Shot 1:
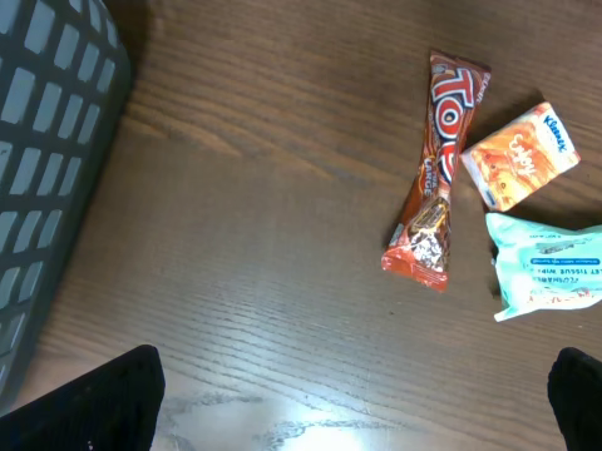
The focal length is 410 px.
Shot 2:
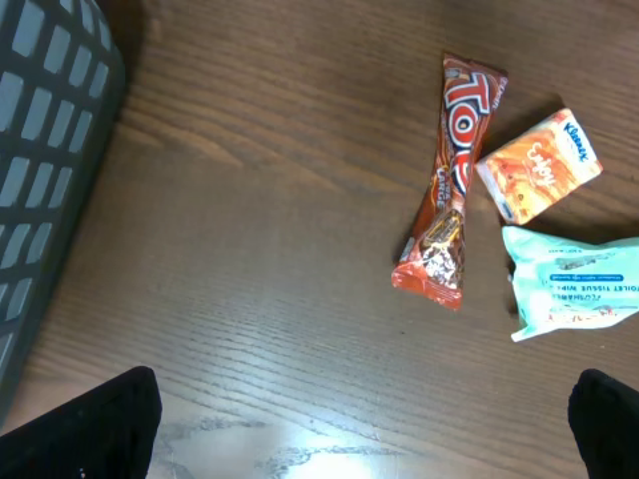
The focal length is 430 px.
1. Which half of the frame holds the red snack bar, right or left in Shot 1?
Right.
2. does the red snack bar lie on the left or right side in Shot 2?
Right.
